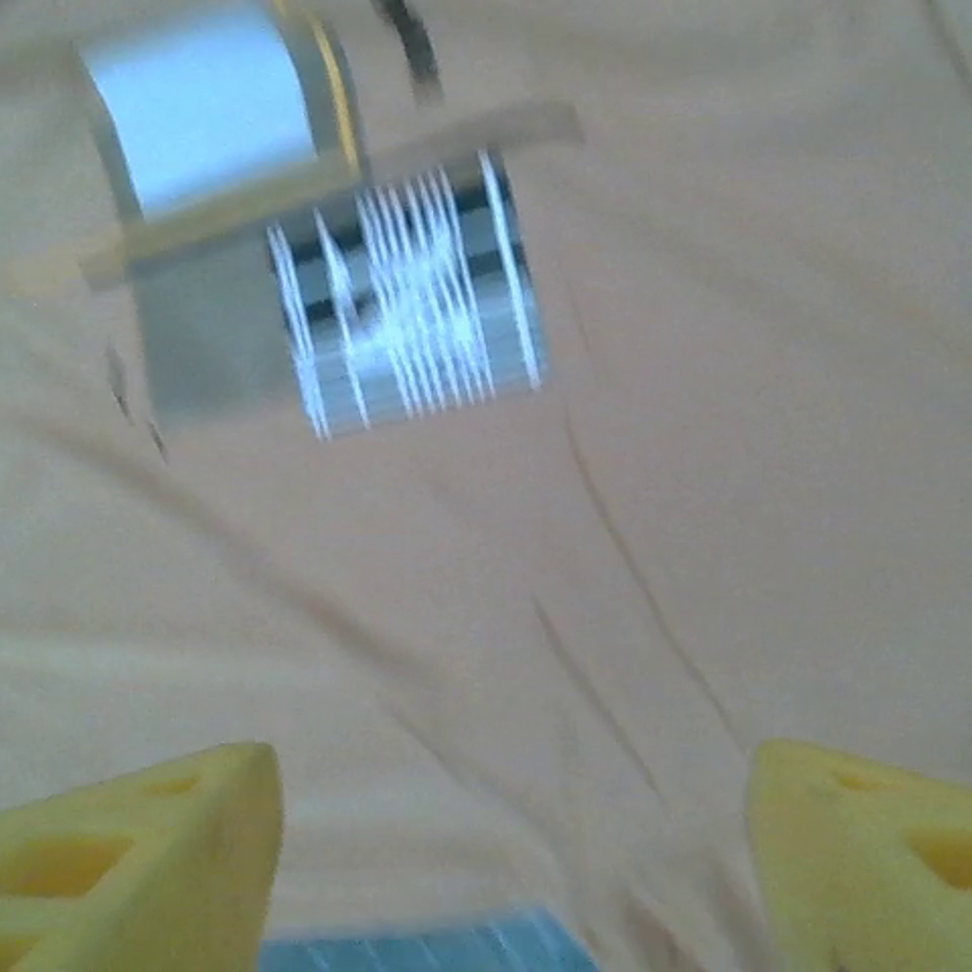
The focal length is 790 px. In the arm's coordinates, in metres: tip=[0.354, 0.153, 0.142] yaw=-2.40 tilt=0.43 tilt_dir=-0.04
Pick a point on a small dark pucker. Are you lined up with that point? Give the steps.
Small dark pucker: pixel (418, 59)
Where the gripper would land: (658, 541)
Gap right in the image ≈ -0.065 m
Gap up in the image ≈ 0.127 m
Image right, in the arm's axes = (cos(yaw), sin(yaw)) = (cos(-2.40), sin(-2.40)) = (-0.737, -0.675)
Image up, in the arm's axes = (-sin(yaw), cos(yaw)) = (0.675, -0.737)
Move = gap right · image right + gap up · image up = -0.065 · (-0.737, -0.675) + 0.127 · (0.675, -0.737) = (0.134, -0.050) m
New position = tip + move = (0.354, 0.153) + (0.134, -0.050) = (0.488, 0.103) m
Distance to move = √(0.134² + (-0.050)²) = 0.143 m
Lined up (within 0.02 m)? 0.143 ≥ 0.02, so no
